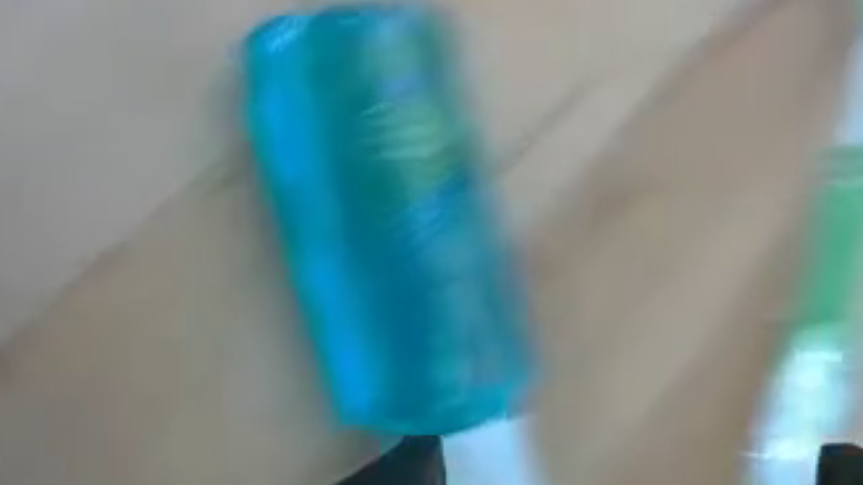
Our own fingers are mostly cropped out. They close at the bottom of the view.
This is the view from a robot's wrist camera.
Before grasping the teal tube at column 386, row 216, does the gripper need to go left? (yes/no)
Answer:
Yes
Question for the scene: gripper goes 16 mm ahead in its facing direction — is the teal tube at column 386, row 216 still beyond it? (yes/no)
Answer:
Yes
